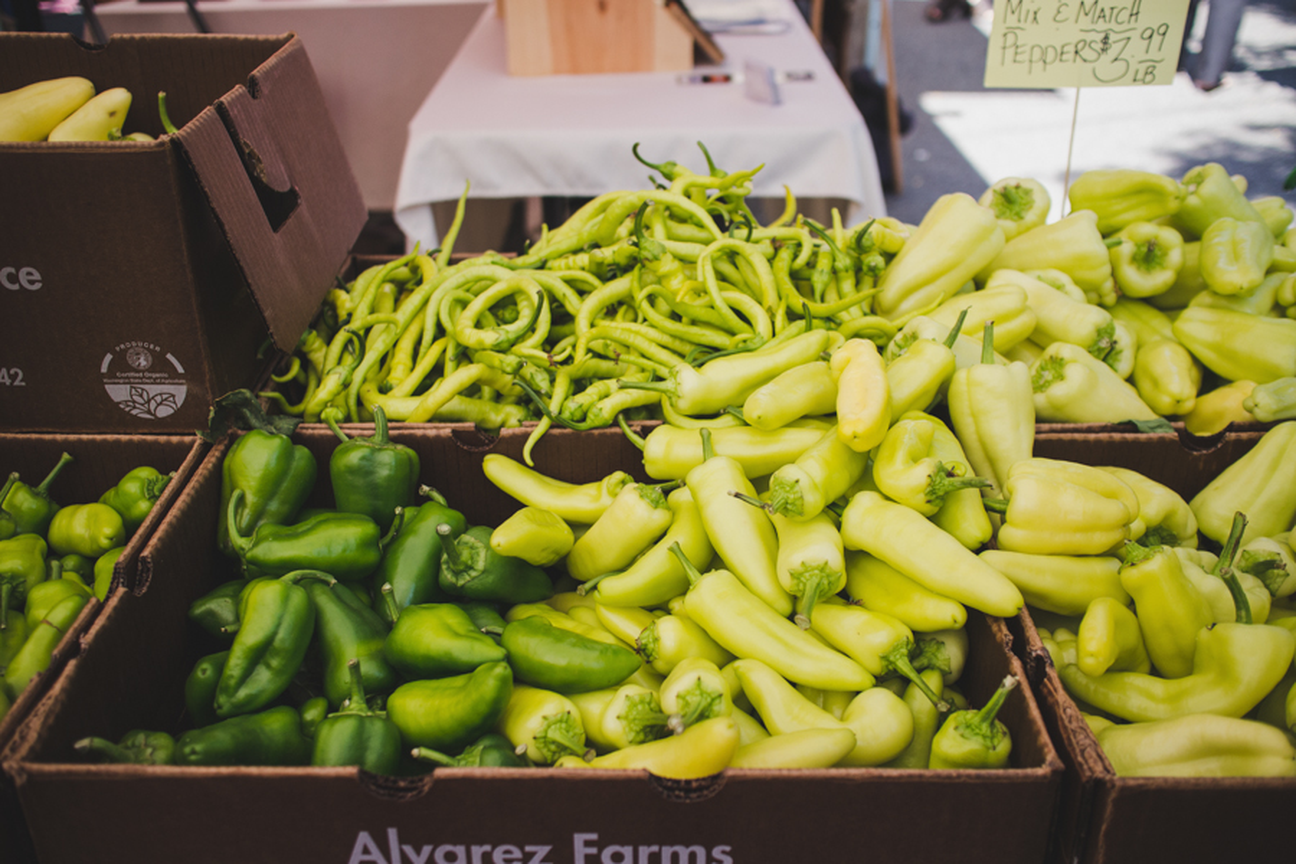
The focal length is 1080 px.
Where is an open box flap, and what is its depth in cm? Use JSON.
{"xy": [280, 186], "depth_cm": 89.1}
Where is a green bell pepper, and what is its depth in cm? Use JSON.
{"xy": [310, 545], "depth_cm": 74.3}
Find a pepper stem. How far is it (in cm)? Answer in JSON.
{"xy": [1230, 572], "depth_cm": 69.6}
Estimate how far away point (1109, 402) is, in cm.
86.3
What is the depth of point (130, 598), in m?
0.69
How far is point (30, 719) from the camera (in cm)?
61.4
